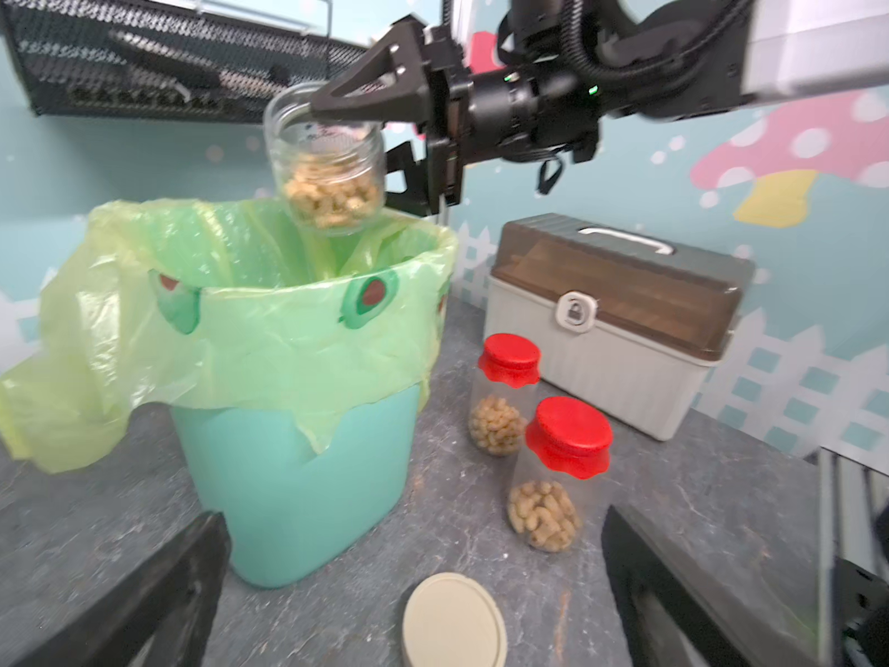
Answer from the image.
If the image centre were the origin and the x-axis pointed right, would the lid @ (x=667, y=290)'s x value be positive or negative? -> Positive.
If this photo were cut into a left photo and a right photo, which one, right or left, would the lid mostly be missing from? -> Left.
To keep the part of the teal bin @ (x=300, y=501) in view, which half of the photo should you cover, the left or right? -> Right.
